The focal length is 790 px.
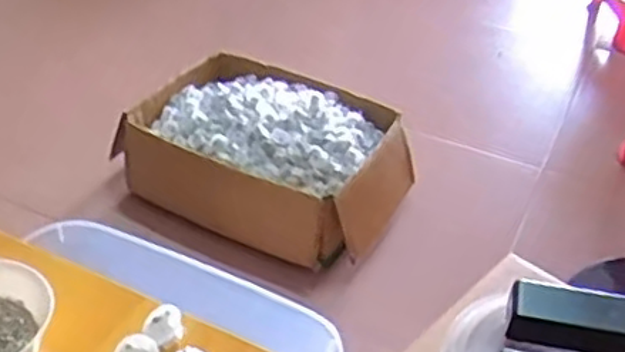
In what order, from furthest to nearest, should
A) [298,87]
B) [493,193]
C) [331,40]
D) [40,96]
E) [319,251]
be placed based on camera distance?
1. [331,40]
2. [40,96]
3. [493,193]
4. [298,87]
5. [319,251]

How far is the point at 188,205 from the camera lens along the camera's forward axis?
1.37 metres

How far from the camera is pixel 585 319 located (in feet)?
2.59

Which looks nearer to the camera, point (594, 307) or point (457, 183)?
point (594, 307)

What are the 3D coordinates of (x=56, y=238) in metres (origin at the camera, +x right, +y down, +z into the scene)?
(-0.335, 0.082, 1.040)

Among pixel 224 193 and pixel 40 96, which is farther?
pixel 40 96

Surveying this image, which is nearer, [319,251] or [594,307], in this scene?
[594,307]

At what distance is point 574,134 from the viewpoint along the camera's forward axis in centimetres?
182.1

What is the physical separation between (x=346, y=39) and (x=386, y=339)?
3.959 feet

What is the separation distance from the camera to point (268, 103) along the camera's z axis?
137.3 centimetres

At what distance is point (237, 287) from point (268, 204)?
27.9 cm

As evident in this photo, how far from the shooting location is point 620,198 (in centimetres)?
146.9

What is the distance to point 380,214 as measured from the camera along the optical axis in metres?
1.32

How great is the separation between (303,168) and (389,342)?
319 millimetres

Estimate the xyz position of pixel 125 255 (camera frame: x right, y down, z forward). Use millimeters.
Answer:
(-244, 104, 1039)

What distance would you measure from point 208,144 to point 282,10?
3.312 feet

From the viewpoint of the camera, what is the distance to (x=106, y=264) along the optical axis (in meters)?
1.05

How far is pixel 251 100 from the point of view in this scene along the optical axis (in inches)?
54.35

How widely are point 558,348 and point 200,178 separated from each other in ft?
2.28

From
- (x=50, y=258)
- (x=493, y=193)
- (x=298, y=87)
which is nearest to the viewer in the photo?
(x=50, y=258)

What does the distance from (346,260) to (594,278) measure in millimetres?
407

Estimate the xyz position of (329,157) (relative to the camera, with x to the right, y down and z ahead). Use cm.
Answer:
(2.8, -3.1, 131.1)

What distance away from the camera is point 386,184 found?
130.7 cm
